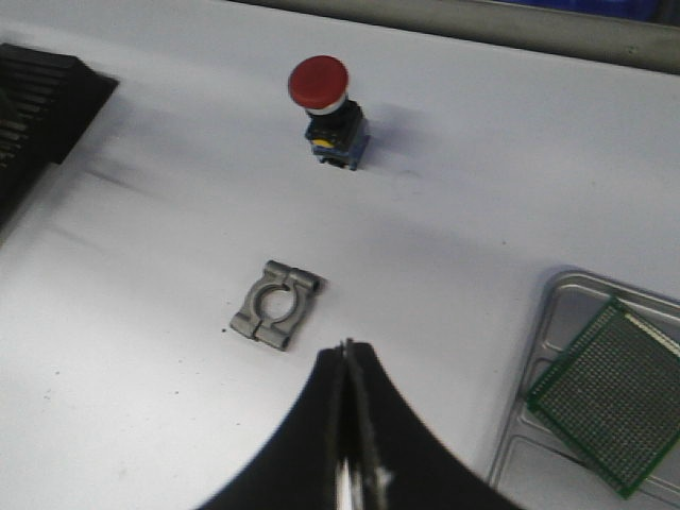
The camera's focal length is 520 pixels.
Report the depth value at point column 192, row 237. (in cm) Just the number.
38.6
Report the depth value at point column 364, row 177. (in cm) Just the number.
37.3
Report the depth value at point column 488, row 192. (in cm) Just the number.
34.8
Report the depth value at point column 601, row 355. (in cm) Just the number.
28.8
